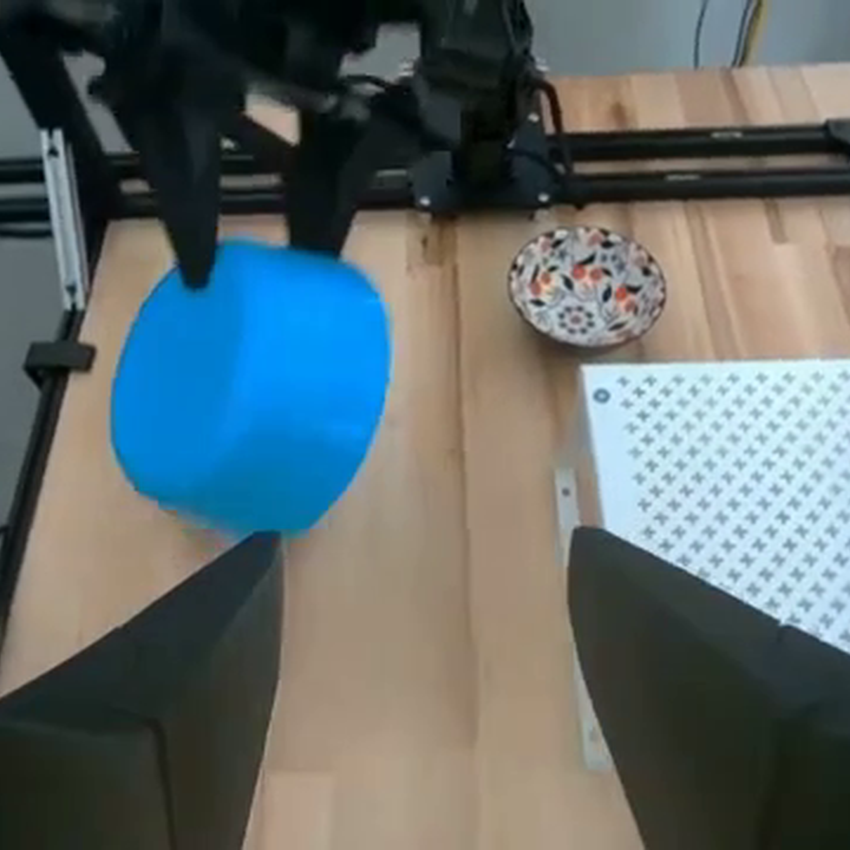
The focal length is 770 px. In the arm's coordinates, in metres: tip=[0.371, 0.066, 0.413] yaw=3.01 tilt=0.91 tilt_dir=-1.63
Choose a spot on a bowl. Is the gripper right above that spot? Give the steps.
Bowl: pixel (253, 388)
Where the gripper would land: (439, 816)
Gap right in the picture ~ -0.052 m
Gap up in the picture ~ 0.092 m
Picture right, in the arm's axes = (cos(yaw), sin(yaw)) = (cos(3.01), sin(3.01)) = (-0.991, 0.131)
Picture up, in the arm's axes = (-sin(yaw), cos(yaw)) = (-0.131, -0.991)
Move = gap right * picture right + gap up * picture up = -0.052 * (-0.991, 0.131) + 0.092 * (-0.131, -0.991) = (0.039, -0.098) m
New position = tip + move = (0.371, 0.066) + (0.039, -0.098) = (0.410, -0.032) m
Length of the move = sqrt(0.039**2 + (-0.098)**2) = 0.105 m
Lined up (within 0.02 m)? 0.105 >= 0.02, so no
